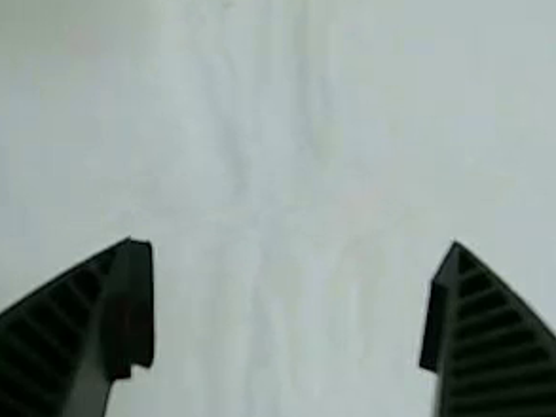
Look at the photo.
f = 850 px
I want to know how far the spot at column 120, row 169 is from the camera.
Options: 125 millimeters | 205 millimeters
205 millimeters
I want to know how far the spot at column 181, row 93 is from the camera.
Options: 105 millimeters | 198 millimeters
198 millimeters
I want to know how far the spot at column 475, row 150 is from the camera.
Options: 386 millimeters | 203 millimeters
203 millimeters
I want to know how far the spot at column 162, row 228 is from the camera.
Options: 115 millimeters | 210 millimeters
210 millimeters
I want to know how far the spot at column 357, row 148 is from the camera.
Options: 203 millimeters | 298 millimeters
203 millimeters
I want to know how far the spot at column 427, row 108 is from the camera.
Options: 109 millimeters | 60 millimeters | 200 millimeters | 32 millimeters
200 millimeters
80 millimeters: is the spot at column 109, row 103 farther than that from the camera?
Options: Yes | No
Yes
